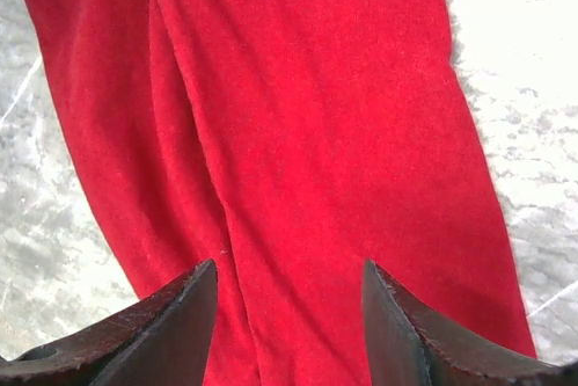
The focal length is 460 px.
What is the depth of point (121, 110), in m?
0.240
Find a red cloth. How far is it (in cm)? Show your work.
Location: (262, 106)
Edges: (108, 241), (478, 144)
Apparent span = √((478 - 108)² + (241 - 144)²) = 383 px
Actual span ≈ 19.8 cm
Distance from the camera = focal length · actual span / apparent span = 460 · 19.8 / 383 = 23.8 cm
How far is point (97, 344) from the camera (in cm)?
8.0
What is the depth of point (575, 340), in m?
0.210
